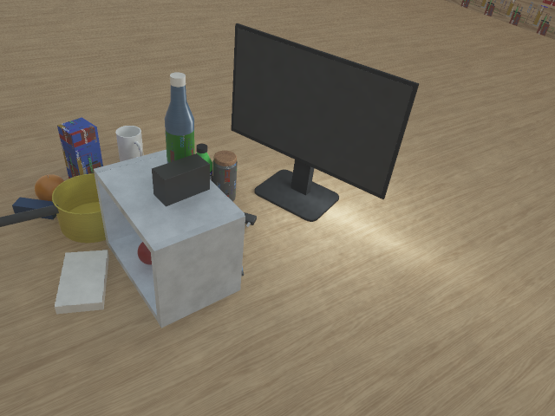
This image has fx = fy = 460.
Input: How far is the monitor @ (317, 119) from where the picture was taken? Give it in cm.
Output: 121.8
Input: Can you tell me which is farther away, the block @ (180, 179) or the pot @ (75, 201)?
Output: pot
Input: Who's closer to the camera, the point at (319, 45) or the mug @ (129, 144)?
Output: mug @ (129, 144)
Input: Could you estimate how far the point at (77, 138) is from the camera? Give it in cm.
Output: 118.9
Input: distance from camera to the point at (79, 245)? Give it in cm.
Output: 114.6
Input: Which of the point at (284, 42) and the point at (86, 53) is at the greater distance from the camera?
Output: point at (86, 53)
